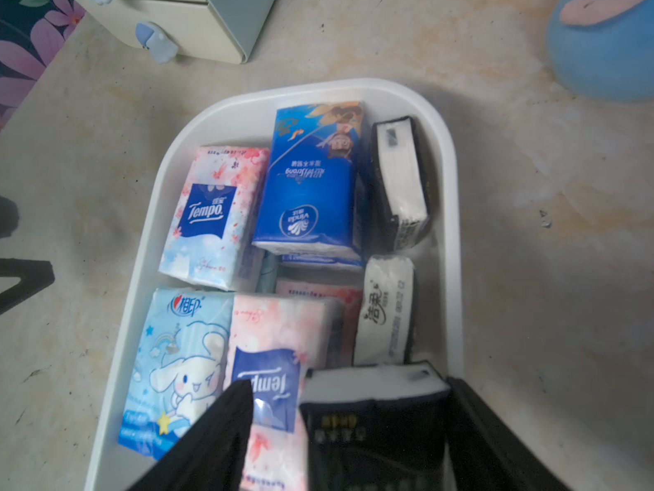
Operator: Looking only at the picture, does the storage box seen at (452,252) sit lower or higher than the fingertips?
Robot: higher
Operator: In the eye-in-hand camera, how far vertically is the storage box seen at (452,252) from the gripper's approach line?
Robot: up by 3.5 centimetres
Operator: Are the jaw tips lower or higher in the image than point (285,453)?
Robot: higher
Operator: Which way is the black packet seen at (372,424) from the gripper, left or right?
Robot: right
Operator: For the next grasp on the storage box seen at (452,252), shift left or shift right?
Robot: right
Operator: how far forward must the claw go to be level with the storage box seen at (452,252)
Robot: 3.2 centimetres
